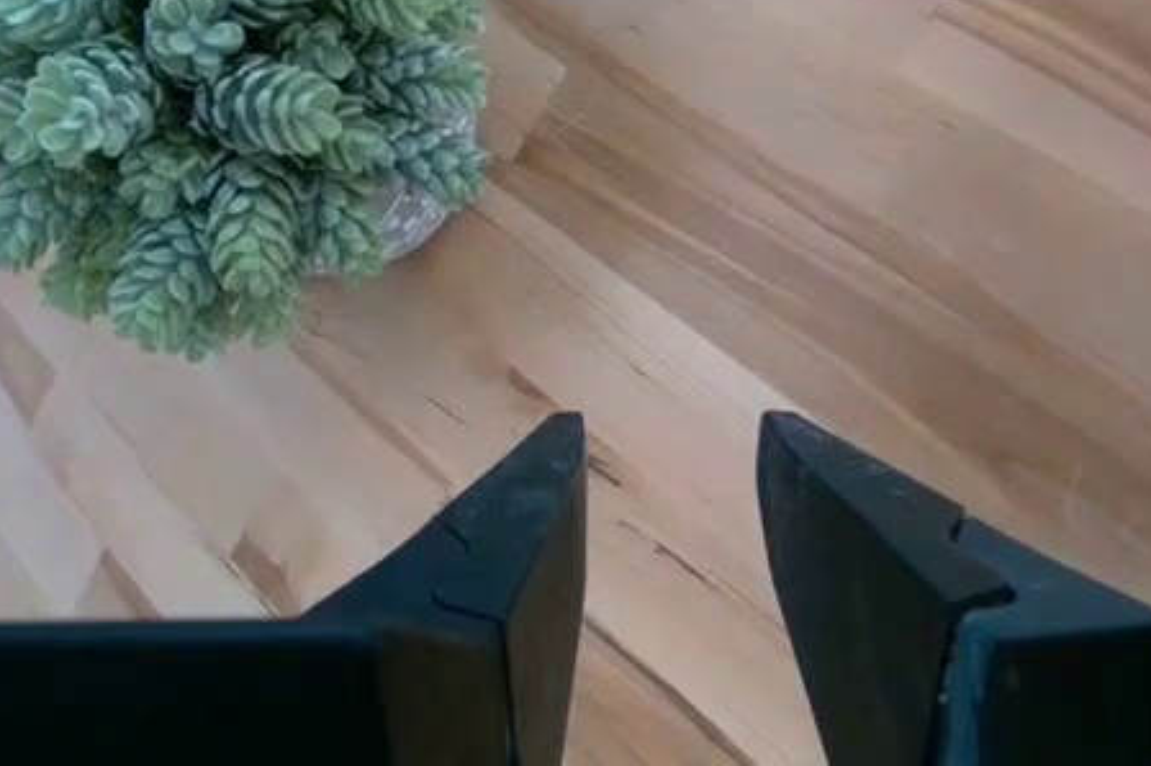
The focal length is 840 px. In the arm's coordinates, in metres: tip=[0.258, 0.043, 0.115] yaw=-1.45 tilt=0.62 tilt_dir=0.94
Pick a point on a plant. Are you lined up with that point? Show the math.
Plant: pixel (145, 29)
Spot straight below the gripper: (865, 394)
Offset right in the picture ≈ -0.122 m
Offset up in the picture ≈ 0.079 m
Picture right, in the arm's axes = (cos(yaw), sin(yaw)) = (cos(-1.45), sin(-1.45)) = (0.121, -0.993)
Picture up, in the arm's axes = (-sin(yaw), cos(yaw)) = (0.993, 0.121)
Move = offset right × picture right + offset up × picture up = -0.122 × (0.121, -0.993) + 0.079 × (0.993, 0.121) = (0.064, 0.131) m
Goal = tip + move = (0.258, 0.043) + (0.064, 0.131) = (0.322, 0.174) m
Length of the move = √(0.064² + 0.131²) = 0.146 m
Lined up (within 0.02 m)? 0.146 ≥ 0.02, so no
